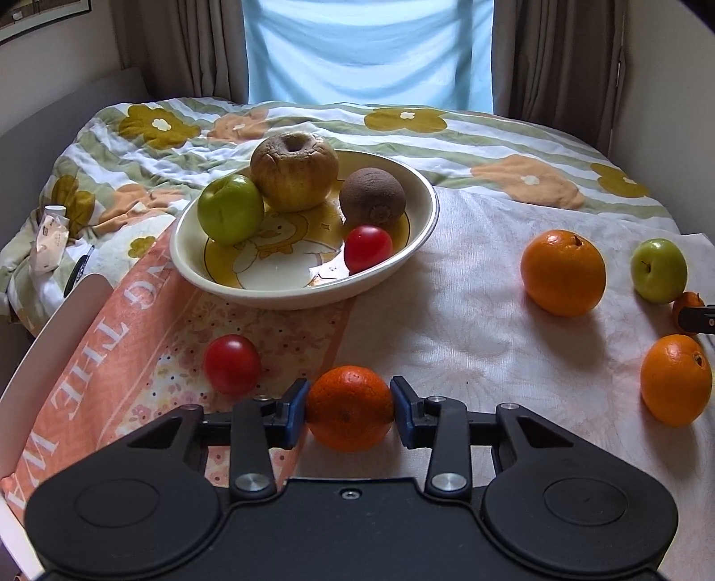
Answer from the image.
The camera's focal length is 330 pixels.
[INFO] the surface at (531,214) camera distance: 26.5 centimeters.
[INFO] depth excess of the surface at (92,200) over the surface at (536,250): 48.5 centimeters.
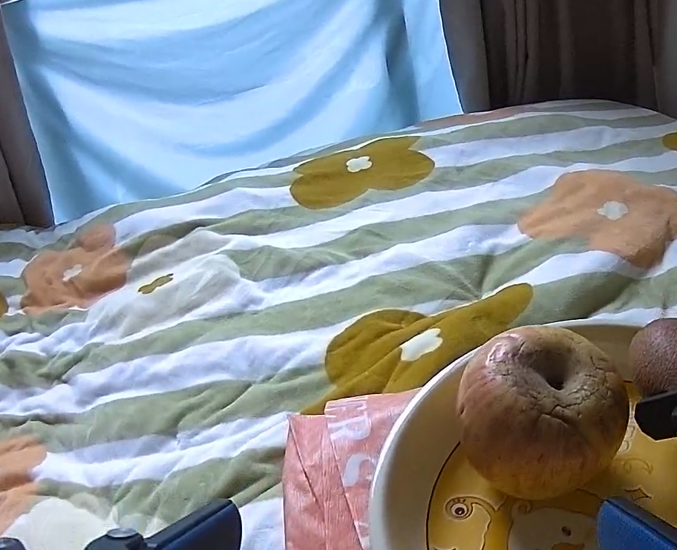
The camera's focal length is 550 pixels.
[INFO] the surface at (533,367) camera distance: 19.8 centimeters.
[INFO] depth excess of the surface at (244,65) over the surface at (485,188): 46.3 centimeters.
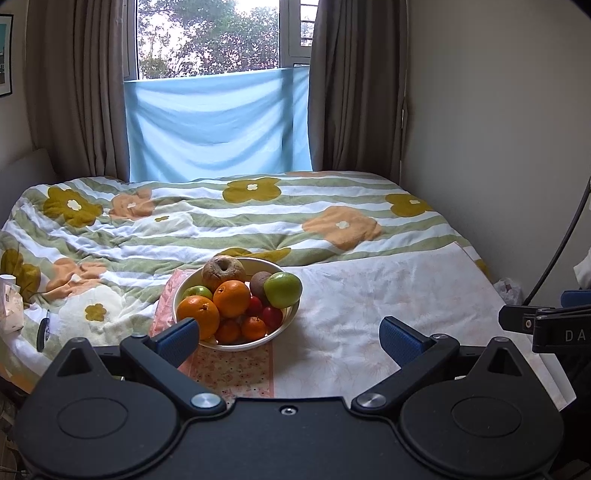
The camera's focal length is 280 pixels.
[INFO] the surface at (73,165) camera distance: 121.1 centimeters.
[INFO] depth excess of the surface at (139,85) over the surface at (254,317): 87.1 centimeters.
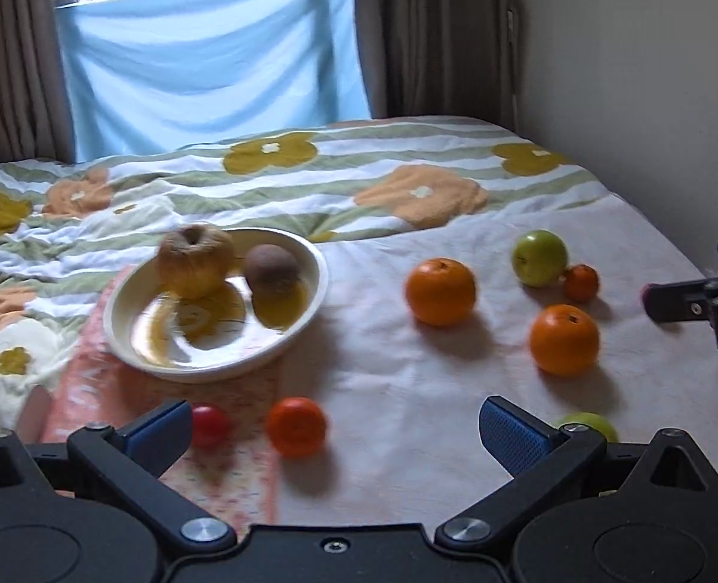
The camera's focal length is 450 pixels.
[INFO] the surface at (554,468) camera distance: 7.9 centimeters.
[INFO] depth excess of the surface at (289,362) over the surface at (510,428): 21.8 centimeters.
